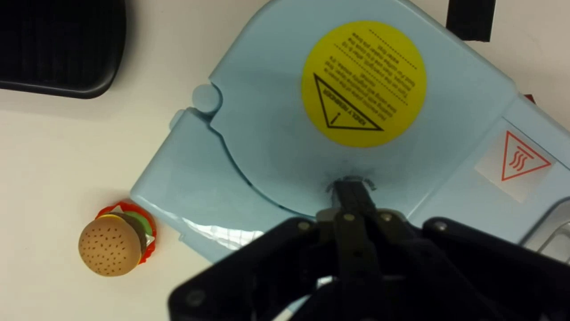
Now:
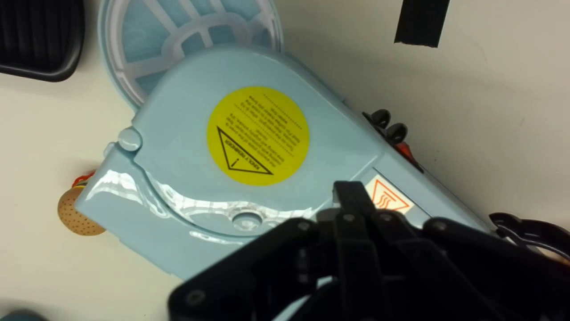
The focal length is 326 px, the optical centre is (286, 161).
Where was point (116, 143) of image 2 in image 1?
[188, 108]
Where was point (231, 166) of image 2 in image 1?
[331, 123]
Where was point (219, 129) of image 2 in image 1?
[316, 77]
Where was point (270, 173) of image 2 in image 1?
[380, 128]
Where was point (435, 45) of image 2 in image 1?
[487, 40]
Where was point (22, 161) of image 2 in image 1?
[40, 195]
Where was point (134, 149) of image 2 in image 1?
[211, 109]
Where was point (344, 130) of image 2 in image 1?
[468, 68]
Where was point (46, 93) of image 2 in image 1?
[75, 116]
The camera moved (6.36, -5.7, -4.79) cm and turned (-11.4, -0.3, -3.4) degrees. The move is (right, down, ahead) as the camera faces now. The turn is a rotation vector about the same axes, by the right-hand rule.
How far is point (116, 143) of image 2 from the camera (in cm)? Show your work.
Match in image 1: (188, 108)
Lens distortion: small
Corrected for the turn = (188, 108) rotated by (11.4, 0.3, 3.4) degrees = (190, 32)
Parallax in y = 32 - 143 = -111 px
Pixels from centre = 32 - 161 = -129 px
Depth = (focal length * move down - pixels from centre * move ahead) / parallax = (326 * (-5.7) - (-129) * (-4.79)) / (-111) = (-1858.2 - 617.91) / (-111) = -2476.11 / (-111) = 22.3 cm
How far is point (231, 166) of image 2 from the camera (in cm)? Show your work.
Match in image 1: (331, 123)
Lens distortion: small
Corrected for the turn = (331, 123) rotated by (11.4, 0.3, 3.4) degrees = (339, 58)
Parallax in x = 339 - 231 = 108 px
Pixels from centre = 339 - 286 = 53 px
Depth = (focal length * move right - pixels from centre * move ahead) / parallax = (326 * 6.36 - 53 * (-4.79)) / 108 = (2073.36 - (-253.87)) / 108 = 2327.23 / 108 = 21.5 cm
